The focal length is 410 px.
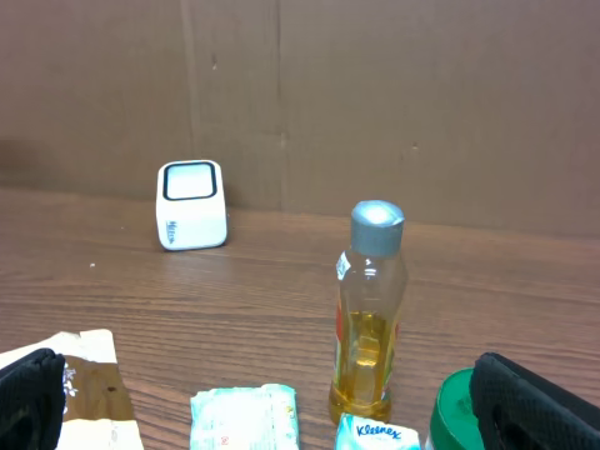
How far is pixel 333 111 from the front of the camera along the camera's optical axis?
57.5 cm

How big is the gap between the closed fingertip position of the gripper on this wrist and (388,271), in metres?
0.160

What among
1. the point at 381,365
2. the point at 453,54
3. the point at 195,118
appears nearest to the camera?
the point at 381,365

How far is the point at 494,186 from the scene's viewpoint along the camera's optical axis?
0.566 metres

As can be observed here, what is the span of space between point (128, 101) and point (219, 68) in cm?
17.5

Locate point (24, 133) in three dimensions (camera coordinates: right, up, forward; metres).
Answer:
(-0.513, 0.171, 0.720)

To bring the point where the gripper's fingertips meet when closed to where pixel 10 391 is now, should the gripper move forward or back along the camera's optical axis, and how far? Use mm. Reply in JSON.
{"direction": "back", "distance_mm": 21}

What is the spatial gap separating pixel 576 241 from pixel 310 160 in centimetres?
37.8

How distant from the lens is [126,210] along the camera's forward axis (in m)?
0.657

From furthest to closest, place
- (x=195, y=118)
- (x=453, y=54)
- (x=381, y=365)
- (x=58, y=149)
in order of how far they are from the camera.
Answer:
(x=58, y=149), (x=195, y=118), (x=453, y=54), (x=381, y=365)

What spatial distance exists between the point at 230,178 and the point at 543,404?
614 mm

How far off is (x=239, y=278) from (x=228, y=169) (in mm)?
235

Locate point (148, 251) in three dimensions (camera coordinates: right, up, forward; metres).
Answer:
(-0.204, -0.036, 0.532)

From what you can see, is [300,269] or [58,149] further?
[58,149]

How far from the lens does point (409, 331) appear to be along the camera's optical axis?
390mm

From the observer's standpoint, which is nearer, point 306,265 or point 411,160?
point 306,265

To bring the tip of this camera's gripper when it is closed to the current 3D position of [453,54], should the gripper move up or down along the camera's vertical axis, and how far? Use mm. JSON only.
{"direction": "up", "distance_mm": 246}

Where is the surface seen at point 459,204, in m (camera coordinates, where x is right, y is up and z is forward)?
(0.225, 0.030, 0.588)

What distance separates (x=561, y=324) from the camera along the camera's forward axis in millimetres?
404

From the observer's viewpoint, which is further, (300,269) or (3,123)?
(3,123)

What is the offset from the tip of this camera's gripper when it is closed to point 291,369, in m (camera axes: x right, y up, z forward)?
(-0.002, -0.089, 0.251)

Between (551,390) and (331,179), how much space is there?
0.550 m

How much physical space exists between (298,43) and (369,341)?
434 mm

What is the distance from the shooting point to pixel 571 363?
35.7 cm

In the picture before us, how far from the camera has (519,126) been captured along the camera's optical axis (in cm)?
52.8

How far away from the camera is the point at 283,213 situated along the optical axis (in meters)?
0.647

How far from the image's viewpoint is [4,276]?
471 mm
